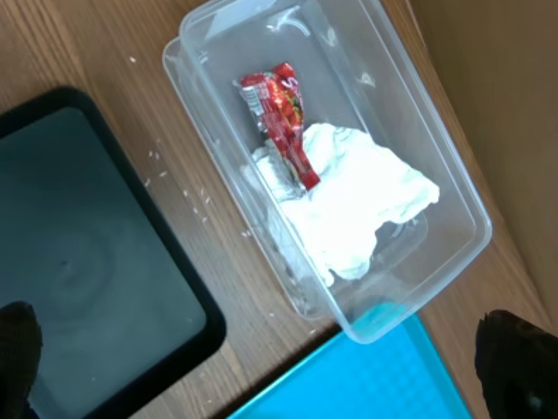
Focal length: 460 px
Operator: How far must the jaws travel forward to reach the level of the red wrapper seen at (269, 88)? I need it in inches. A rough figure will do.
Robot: 15 in or so.
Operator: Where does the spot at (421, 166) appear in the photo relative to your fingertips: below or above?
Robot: The spot at (421, 166) appears above the fingertips in the photo.
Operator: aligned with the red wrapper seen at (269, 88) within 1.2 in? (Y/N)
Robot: N.
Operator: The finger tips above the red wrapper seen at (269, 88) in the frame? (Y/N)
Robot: N.
